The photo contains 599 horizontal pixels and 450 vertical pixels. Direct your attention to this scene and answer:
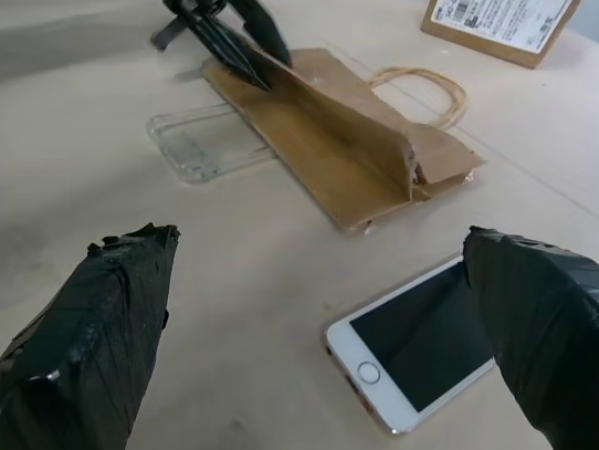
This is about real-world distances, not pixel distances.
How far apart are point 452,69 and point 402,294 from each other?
296 mm

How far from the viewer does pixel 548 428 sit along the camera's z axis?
0.238 ft

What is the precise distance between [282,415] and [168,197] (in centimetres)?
13.2

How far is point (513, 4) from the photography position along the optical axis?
0.425 m

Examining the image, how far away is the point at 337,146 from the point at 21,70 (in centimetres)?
23.0

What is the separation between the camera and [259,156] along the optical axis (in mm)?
278

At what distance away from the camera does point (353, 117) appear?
0.941ft

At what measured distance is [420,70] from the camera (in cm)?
41.3

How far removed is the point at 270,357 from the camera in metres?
0.193

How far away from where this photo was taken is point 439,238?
0.847 feet

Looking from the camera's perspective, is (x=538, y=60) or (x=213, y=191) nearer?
(x=213, y=191)

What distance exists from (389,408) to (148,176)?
0.176m

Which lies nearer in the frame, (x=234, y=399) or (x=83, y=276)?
(x=83, y=276)

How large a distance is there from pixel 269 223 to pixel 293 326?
2.50 inches

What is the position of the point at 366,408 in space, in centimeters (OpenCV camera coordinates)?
(2.8, 7.7, 18.6)

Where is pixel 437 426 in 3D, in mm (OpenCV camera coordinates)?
(57, 84, 186)

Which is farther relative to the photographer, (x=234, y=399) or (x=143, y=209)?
(x=143, y=209)

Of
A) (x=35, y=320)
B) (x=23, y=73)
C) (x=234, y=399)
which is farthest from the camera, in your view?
(x=23, y=73)

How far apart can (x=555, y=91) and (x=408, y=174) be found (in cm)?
27.1

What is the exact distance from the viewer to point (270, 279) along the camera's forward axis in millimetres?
220

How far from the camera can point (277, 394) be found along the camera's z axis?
0.183 m

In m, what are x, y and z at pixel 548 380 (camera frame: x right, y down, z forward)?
(0.039, 0.025, 0.072)

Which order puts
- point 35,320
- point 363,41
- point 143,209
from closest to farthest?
point 35,320
point 143,209
point 363,41
